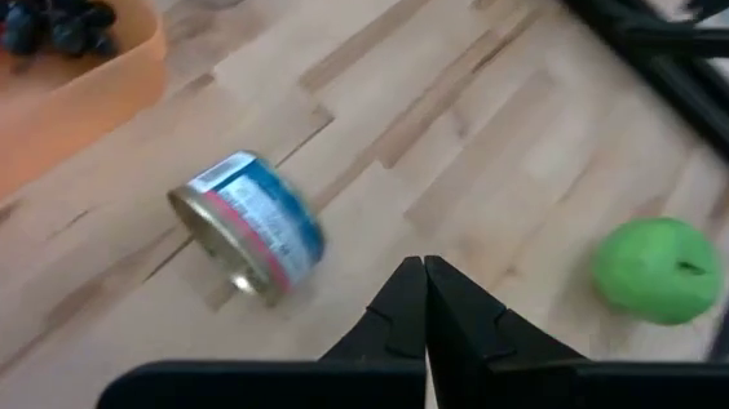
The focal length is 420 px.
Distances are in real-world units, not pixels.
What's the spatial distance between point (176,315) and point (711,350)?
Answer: 431 mm.
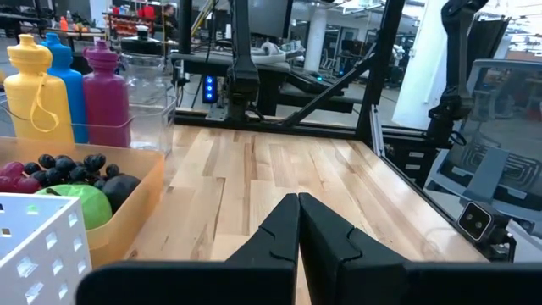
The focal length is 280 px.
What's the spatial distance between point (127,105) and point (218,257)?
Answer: 322 mm.
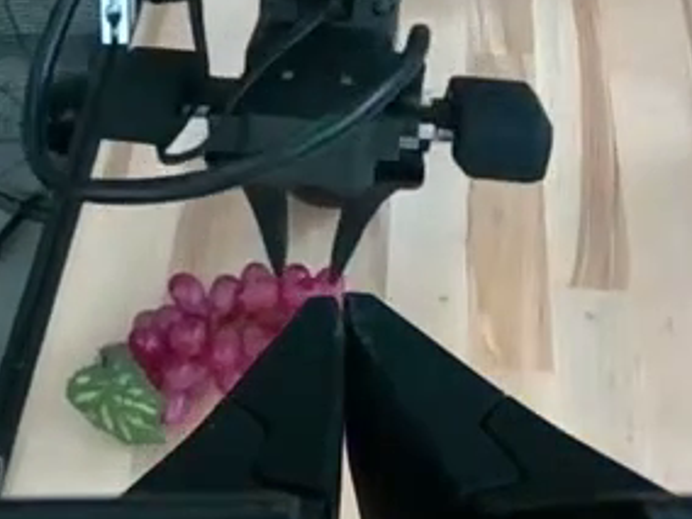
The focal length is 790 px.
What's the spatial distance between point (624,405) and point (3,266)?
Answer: 1275 mm.
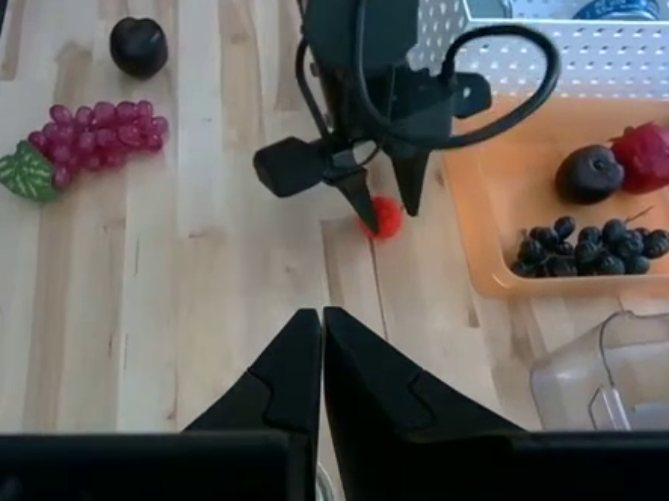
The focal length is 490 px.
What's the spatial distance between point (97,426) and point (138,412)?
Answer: 31 mm.
